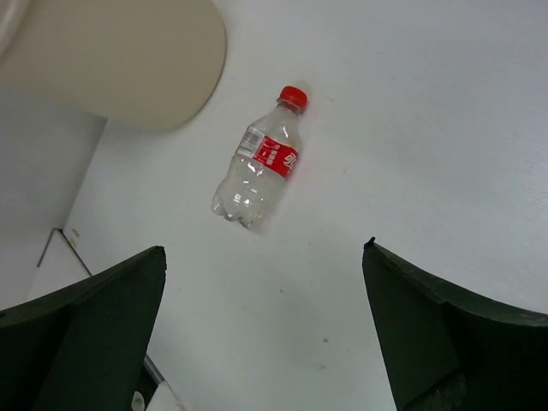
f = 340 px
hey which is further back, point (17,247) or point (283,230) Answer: point (17,247)
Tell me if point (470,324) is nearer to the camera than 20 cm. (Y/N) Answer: Y
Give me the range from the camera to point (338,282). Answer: 33.6 cm
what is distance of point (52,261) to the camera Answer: 65.5 cm
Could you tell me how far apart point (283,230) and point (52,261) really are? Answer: 53.1 cm
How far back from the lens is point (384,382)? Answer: 30.4 cm
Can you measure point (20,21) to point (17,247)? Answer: 50.7 cm
